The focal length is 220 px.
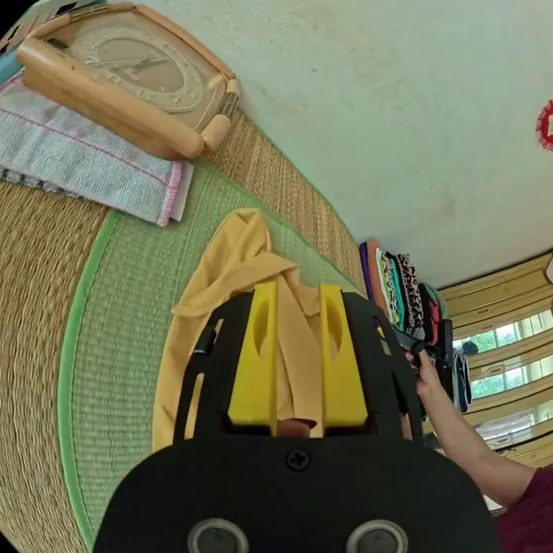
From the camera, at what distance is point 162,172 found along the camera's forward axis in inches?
10.75

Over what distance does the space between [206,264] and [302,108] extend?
546 mm

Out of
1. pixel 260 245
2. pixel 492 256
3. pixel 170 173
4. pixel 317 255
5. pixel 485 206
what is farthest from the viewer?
pixel 492 256

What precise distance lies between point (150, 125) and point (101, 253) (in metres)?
0.162

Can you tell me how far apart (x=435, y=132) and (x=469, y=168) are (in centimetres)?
29.3

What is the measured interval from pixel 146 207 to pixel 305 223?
1.614ft

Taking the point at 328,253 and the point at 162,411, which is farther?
the point at 328,253

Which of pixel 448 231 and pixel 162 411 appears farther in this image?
pixel 448 231

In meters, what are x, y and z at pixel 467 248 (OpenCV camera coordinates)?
(1.346, -0.227, 1.193)

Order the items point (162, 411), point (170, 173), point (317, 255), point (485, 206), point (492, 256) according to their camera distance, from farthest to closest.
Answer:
point (492, 256) > point (485, 206) > point (317, 255) > point (170, 173) > point (162, 411)

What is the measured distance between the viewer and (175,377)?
0.216m

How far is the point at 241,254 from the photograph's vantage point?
35.3 cm

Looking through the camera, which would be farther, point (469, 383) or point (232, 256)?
point (469, 383)

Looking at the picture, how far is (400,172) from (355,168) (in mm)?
191

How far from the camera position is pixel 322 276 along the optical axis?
641 mm

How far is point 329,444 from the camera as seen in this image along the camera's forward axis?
4.6 cm

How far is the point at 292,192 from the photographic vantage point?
2.118ft

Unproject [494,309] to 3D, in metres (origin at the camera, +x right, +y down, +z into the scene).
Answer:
(1.973, 0.265, 1.366)

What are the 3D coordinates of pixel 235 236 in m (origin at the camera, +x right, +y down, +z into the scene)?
(-0.067, -0.064, 0.354)

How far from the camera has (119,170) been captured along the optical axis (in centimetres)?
21.7

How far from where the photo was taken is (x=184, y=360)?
235 mm

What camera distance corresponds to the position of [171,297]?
26.1 centimetres

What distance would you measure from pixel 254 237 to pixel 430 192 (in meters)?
0.891
